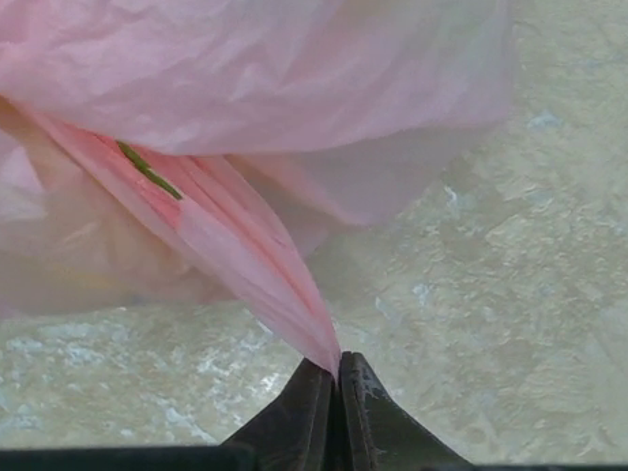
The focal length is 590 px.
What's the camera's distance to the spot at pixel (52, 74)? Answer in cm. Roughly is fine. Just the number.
18

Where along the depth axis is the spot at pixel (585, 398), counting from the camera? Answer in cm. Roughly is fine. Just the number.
24

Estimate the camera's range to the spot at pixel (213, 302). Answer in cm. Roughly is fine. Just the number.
21

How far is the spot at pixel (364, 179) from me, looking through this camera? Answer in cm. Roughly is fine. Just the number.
21

